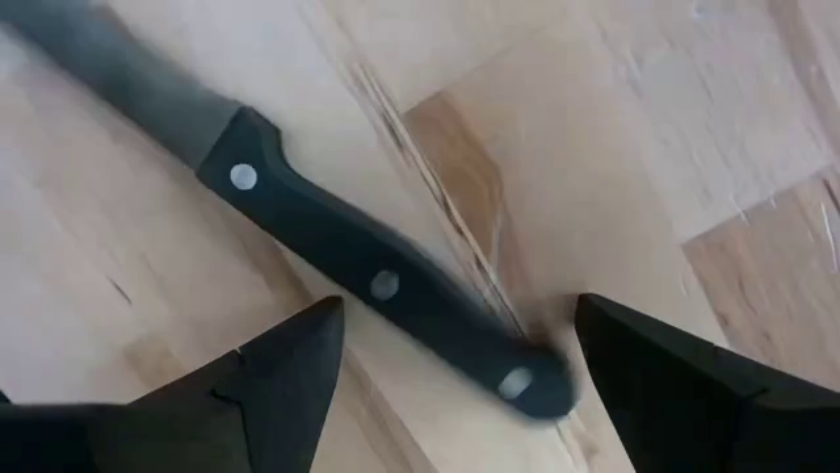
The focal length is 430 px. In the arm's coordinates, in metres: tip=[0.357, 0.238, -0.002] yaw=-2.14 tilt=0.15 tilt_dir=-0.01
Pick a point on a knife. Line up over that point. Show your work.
Knife: at (381, 284)
Going straight down, the gripper lands at: (470, 308)
Offset right in the picture ≈ -0.021 m
Offset up in the picture ≈ 0.009 m
Picture right, in the arm's axes = (cos(yaw), sin(yaw)) = (cos(-2.14), sin(-2.14)) = (-0.539, -0.842)
Picture up, in the arm's axes = (-sin(yaw), cos(yaw)) = (0.842, -0.539)
Move = offset right * picture right + offset up * picture up = -0.021 * (-0.539, -0.842) + 0.009 * (0.842, -0.539) = (0.019, 0.013) m
Target = tip + move = (0.357, 0.238) + (0.019, 0.013) = (0.376, 0.251) m
Distance to move = sqrt(0.019^2 + 0.013^2) = 0.023 m
Already lined up (within 0.02 m)? 0.023 >= 0.02, so no
